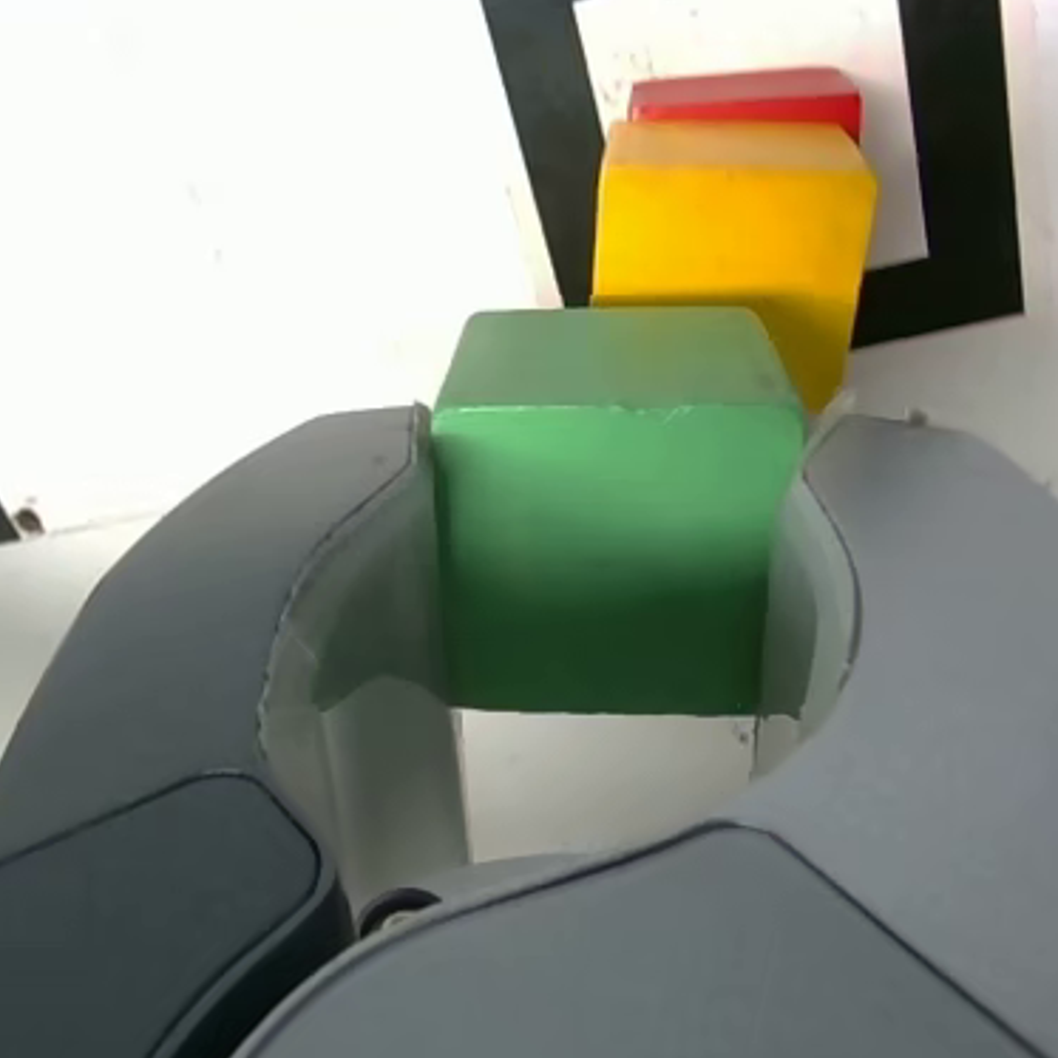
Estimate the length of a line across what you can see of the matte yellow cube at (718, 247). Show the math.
Physical span: about 3.7 cm
Endpoints: (601, 224), (860, 275)
Span in the image = sqrt((860 - 601)^2 + (275 - 224)^2) = 264 px
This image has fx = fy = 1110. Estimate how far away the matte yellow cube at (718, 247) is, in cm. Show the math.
Depth = focal length * physical span / span in the image = 1110 * 3.7 / 264 = 15.6 cm
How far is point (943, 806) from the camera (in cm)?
6.4
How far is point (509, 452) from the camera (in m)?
0.115
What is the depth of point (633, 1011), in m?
0.055
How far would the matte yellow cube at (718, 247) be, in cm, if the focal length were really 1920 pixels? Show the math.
Depth = focal length * physical span / span in the image = 1920 * 3.7 / 264 = 26.9 cm
